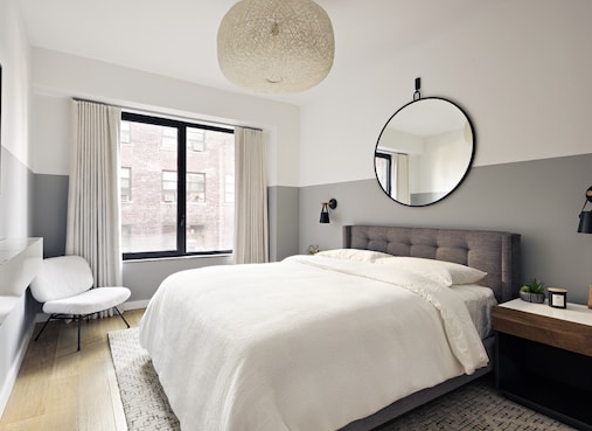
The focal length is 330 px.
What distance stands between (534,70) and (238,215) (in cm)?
356

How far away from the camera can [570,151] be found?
233 centimetres

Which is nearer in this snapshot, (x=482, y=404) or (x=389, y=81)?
(x=482, y=404)

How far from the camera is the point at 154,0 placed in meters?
2.61

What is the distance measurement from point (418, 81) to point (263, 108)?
221 cm

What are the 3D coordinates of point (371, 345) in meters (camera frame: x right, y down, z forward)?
(0.38, 0.65, 1.65)

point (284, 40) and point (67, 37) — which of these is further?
point (67, 37)

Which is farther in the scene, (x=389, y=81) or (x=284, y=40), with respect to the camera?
(x=389, y=81)

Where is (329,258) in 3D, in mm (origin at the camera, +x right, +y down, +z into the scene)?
(326, 423, 3229)

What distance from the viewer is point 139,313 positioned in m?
3.89

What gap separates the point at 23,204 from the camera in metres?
2.84

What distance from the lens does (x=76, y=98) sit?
3.68 meters

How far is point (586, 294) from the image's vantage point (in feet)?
7.39

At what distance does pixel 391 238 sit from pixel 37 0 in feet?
12.1

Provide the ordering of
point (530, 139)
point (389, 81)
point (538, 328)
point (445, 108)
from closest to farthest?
point (538, 328) < point (530, 139) < point (445, 108) < point (389, 81)

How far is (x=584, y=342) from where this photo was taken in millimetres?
1854

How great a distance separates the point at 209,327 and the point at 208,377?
0.80 feet

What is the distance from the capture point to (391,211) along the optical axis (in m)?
3.61

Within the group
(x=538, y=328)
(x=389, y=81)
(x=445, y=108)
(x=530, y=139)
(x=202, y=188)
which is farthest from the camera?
(x=202, y=188)

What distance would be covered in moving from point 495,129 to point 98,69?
13.0 feet

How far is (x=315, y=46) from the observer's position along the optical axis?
86.2 inches

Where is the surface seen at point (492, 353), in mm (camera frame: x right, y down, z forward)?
(1379, 972, 2349)

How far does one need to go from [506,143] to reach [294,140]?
2.96m
